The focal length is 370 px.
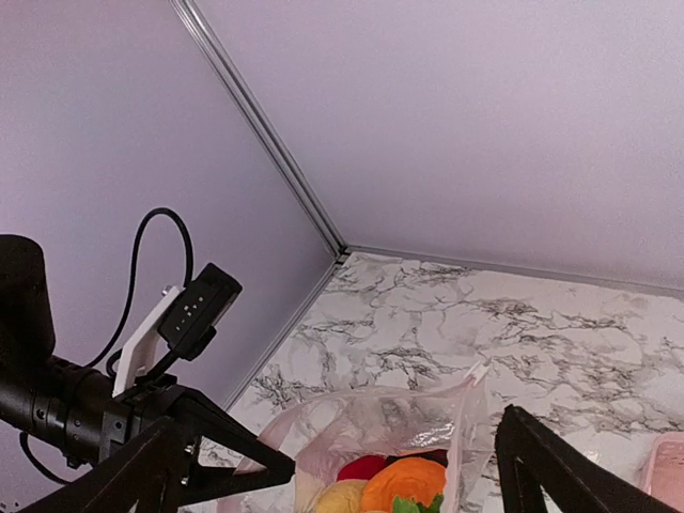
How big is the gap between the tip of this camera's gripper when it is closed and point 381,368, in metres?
0.50

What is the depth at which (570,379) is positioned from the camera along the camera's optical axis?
0.40m

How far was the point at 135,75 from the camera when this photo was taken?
21.25 inches

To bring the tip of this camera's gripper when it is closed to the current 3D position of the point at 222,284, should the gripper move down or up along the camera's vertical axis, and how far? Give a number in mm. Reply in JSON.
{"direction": "up", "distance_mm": 35}

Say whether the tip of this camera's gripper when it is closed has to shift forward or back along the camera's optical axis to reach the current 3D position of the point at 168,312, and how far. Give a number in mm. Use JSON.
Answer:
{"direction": "forward", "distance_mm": 95}

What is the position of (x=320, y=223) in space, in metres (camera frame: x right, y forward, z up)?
(-0.030, 0.850, 0.069)

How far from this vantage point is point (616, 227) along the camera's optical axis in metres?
0.41

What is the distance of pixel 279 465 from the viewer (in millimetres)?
192

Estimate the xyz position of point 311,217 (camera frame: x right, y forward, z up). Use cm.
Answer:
(-4.9, 83.9, 8.2)

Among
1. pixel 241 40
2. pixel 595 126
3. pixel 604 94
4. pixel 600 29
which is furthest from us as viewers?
pixel 241 40

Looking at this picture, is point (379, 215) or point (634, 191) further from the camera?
point (379, 215)

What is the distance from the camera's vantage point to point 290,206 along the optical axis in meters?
0.80

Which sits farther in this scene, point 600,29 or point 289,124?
point 289,124

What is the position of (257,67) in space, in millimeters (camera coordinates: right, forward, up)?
(-142, 622, 347)

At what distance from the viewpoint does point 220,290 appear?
194 millimetres

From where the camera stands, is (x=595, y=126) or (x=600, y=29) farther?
(x=595, y=126)

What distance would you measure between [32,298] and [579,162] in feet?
1.79

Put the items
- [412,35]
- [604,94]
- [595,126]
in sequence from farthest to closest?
[412,35] → [595,126] → [604,94]

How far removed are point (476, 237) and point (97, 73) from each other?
72.1cm

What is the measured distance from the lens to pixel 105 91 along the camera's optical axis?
1.665 ft

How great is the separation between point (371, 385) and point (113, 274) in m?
0.46

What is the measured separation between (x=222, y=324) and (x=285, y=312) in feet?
0.49

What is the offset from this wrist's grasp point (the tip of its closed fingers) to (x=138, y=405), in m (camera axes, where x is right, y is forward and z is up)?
(-0.095, 0.058, -0.022)

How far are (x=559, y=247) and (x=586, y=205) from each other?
97 millimetres

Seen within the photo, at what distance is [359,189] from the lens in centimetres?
71.2

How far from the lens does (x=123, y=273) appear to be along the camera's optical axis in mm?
560

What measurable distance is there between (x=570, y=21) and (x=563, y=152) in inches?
6.74
